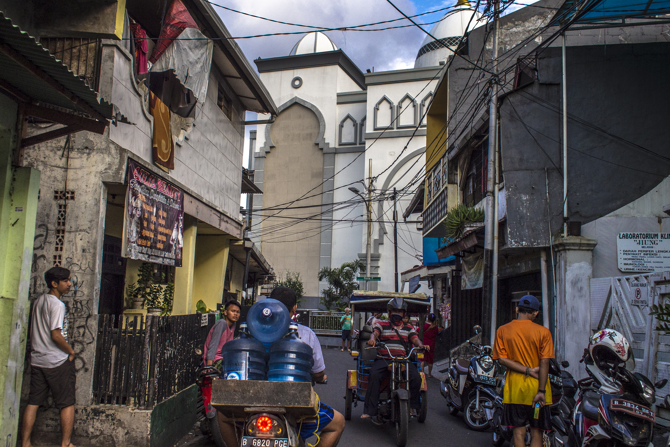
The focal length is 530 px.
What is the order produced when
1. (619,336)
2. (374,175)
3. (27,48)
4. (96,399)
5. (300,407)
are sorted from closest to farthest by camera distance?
(300,407) → (27,48) → (619,336) → (96,399) → (374,175)

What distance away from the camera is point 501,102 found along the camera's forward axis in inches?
467

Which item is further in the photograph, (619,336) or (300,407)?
(619,336)

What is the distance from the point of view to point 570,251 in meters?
9.87

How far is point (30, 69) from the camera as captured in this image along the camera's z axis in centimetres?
453

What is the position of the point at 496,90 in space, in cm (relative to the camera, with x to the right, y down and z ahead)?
(343, -283, 1129)

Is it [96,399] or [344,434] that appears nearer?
[96,399]

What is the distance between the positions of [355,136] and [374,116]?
8.18ft

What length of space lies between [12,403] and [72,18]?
4493 mm

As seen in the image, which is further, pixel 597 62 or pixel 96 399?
pixel 597 62

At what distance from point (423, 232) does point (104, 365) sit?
15170 mm

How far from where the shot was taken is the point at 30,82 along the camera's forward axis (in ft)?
16.4

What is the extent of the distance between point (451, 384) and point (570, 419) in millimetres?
3350

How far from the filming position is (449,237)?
49.4ft

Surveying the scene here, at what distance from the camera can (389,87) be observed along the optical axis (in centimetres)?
3666

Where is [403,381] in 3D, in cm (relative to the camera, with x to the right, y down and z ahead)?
(96, 220, 738)

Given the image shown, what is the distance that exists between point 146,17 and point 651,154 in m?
10.3

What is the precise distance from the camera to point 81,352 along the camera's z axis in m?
6.20

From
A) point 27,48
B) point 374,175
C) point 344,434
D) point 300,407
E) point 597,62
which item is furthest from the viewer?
point 374,175

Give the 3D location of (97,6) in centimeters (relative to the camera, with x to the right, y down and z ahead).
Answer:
(-295, -269, 657)

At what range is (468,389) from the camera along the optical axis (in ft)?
27.3

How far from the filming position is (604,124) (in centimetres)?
1129

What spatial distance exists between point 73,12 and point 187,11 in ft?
9.99
